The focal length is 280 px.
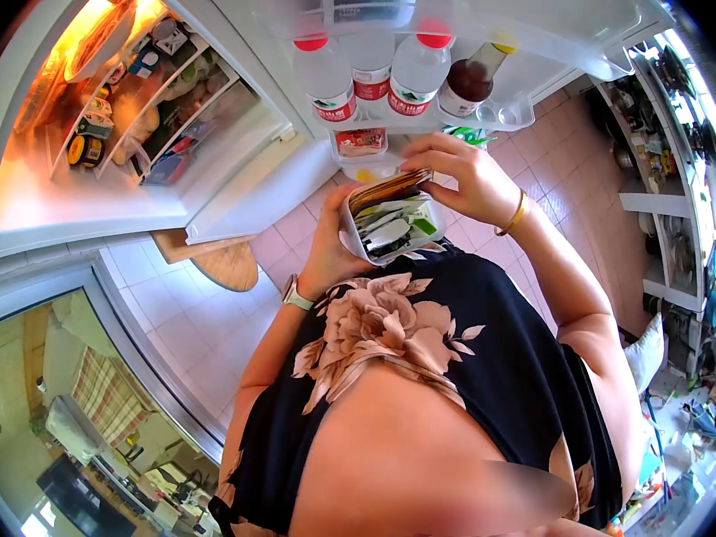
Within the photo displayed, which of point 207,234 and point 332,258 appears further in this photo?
point 207,234

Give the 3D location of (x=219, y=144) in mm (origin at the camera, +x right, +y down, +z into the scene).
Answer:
(-415, -380, 692)

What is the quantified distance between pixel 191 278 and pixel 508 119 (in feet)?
3.447

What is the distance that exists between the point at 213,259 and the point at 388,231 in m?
0.981

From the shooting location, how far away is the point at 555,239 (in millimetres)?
271

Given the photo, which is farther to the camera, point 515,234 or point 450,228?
point 450,228

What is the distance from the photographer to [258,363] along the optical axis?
387 mm

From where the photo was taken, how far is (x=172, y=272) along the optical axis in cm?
79.6

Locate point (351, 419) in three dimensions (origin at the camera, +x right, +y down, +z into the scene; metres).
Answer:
(-0.005, 0.122, 0.198)

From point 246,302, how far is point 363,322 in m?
0.984

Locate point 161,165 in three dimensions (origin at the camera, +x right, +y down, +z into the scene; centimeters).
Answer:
(-53.8, -29.5, 57.3)

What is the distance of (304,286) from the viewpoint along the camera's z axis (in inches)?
15.20

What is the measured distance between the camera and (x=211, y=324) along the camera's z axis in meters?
0.842

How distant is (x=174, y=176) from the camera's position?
682 millimetres

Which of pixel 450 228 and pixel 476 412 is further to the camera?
pixel 450 228

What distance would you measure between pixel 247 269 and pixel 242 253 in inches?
4.18

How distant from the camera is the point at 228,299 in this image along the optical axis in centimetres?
100.8

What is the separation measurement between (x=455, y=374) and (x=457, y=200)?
189 mm

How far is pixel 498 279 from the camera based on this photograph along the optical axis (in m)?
0.266

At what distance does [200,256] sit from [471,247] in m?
1.341

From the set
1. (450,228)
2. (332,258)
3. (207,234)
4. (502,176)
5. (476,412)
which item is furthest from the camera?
(450,228)

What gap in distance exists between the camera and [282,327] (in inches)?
15.38

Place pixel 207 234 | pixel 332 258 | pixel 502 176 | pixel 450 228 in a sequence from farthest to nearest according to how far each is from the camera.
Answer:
pixel 450 228
pixel 207 234
pixel 332 258
pixel 502 176
